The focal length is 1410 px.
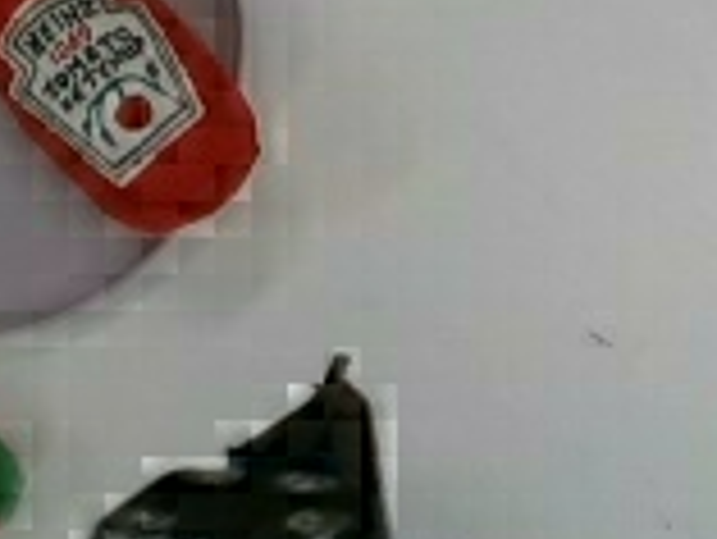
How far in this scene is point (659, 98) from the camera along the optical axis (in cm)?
57.6

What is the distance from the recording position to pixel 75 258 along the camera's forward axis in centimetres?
55.5

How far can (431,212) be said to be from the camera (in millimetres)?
568

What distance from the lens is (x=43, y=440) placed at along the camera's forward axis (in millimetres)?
565

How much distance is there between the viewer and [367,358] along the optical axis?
569 millimetres

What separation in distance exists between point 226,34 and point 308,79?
3.8cm

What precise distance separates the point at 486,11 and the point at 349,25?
0.056 m

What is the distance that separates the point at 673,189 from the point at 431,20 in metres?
0.120

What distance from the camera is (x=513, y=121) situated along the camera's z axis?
57.1 centimetres

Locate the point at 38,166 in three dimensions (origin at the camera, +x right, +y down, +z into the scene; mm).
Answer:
(-127, -41, 553)

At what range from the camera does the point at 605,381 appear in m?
0.578

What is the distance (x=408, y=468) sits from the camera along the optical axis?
0.572 metres

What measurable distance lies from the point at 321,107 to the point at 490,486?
16.6cm

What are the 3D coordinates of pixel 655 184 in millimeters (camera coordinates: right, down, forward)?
(120, -35, 577)

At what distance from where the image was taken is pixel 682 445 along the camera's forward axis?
0.581 meters

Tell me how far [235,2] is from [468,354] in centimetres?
16.9

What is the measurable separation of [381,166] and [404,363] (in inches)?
3.13

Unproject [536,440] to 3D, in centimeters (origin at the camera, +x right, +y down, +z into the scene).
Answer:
(7.1, 6.8, 57.5)
